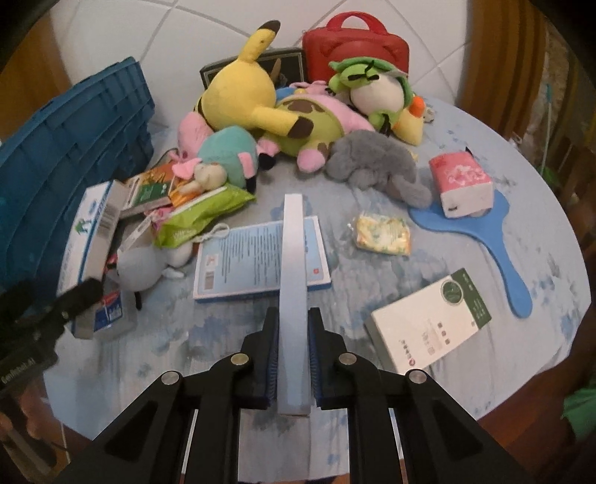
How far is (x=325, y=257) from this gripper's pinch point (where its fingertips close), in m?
0.146

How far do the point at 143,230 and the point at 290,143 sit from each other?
269mm

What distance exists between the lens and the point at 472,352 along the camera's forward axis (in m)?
0.195

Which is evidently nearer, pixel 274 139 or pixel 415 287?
pixel 415 287

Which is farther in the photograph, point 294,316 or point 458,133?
point 458,133

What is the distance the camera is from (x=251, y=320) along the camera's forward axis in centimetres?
25.4

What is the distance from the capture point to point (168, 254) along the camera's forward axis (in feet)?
0.907

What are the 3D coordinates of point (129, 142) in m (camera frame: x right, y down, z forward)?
(-0.327, -0.223, 0.331)

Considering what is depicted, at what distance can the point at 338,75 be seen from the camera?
33.1 cm

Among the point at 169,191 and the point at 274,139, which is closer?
the point at 169,191

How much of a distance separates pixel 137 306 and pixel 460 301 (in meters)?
0.417

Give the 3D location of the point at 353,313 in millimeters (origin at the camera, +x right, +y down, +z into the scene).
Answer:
(67, 66, 245)

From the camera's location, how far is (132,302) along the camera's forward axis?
0.270m

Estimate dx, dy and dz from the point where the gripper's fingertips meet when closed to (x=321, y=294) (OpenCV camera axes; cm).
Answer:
(3.2, 1.0, 13.3)

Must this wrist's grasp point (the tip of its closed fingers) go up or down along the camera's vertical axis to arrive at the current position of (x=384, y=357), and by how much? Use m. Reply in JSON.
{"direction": "down", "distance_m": 0.066}

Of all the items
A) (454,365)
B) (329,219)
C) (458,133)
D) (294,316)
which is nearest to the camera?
(294,316)

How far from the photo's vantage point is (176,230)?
0.856 ft

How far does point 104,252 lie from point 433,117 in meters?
0.704

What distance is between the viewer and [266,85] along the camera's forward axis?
297 mm

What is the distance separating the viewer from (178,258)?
277mm

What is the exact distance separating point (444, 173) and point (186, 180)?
39.4cm

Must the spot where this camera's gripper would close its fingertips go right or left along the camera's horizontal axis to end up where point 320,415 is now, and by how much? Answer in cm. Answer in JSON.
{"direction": "right", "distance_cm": 2.7}

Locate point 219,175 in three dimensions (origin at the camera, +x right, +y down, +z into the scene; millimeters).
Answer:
(-105, -111, 302)

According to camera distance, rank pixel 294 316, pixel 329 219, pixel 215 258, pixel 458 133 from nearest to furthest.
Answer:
pixel 294 316 → pixel 215 258 → pixel 329 219 → pixel 458 133

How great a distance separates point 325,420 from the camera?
186 millimetres

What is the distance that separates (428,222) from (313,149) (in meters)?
0.204

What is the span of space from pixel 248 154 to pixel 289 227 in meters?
0.220
